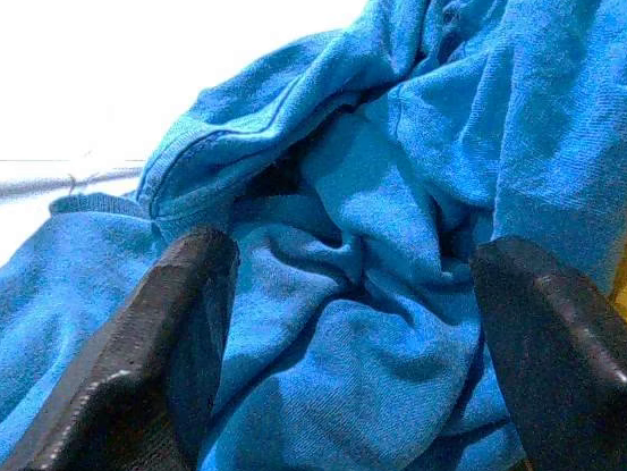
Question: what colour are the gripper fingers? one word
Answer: Black

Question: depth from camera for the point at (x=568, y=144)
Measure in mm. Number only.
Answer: 99

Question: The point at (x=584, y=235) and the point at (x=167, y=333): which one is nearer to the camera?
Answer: point at (x=167, y=333)

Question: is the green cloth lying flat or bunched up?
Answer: The cloth is blue, not green, and it's bunched up.

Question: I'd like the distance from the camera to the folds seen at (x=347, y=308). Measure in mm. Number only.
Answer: 124

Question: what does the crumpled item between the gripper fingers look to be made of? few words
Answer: Soft woven or knit fabric

